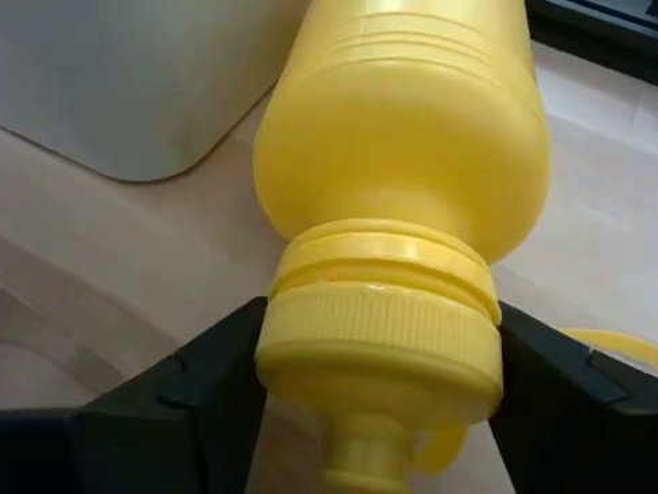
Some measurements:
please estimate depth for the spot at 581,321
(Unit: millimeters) Roughly 135 millimeters.
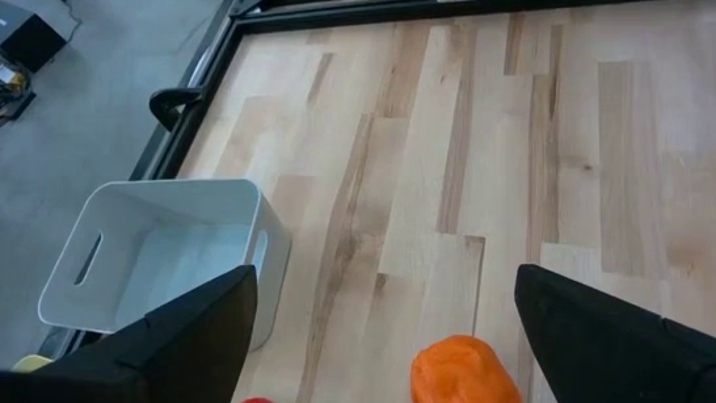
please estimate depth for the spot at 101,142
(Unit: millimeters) Roughly 2074 millimeters.
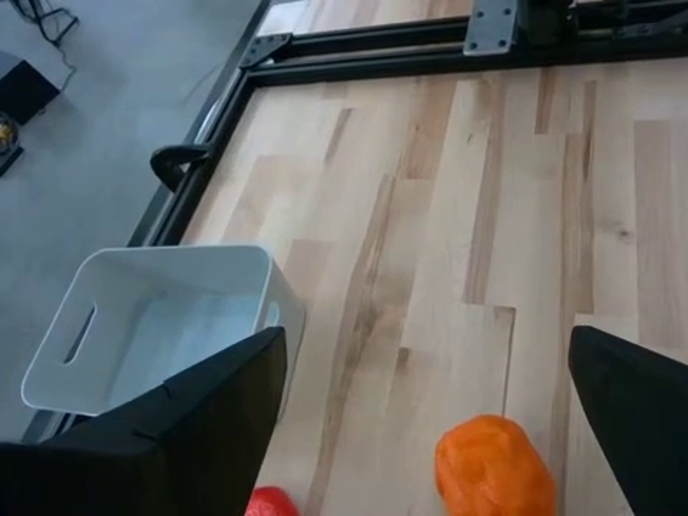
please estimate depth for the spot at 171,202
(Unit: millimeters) Roughly 545 millimeters.
